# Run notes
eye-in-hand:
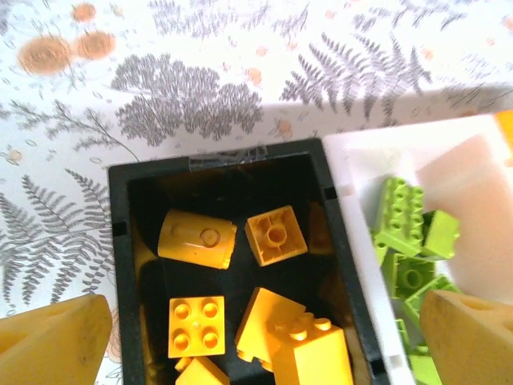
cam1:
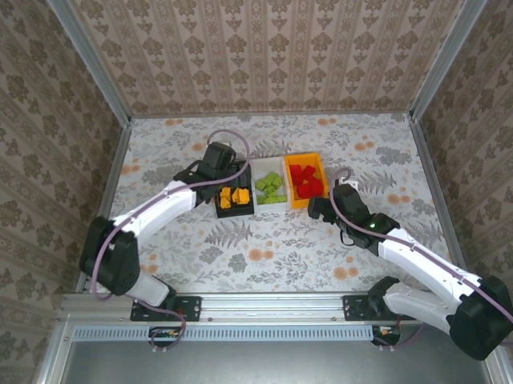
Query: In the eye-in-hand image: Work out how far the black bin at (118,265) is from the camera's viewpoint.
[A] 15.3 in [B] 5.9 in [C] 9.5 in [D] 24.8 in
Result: [B] 5.9 in
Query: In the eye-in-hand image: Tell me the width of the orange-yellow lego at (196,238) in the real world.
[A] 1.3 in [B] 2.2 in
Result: [A] 1.3 in
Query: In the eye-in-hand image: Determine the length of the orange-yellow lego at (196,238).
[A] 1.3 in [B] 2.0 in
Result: [B] 2.0 in
